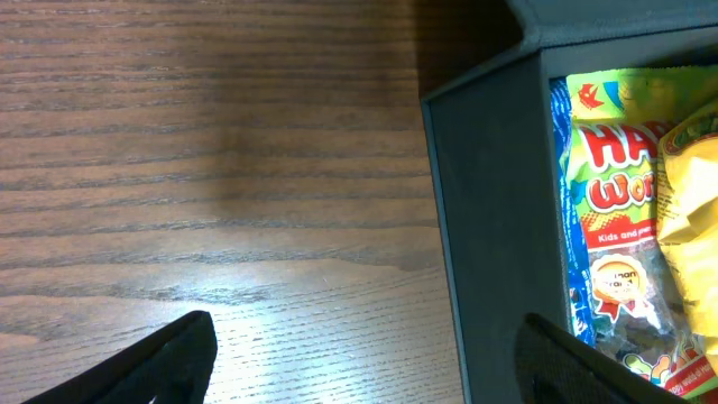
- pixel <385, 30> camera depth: 6.7 inches
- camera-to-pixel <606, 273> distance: 6.9 inches
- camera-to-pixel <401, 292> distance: 7.3 inches
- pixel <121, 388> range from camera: 2.4 inches
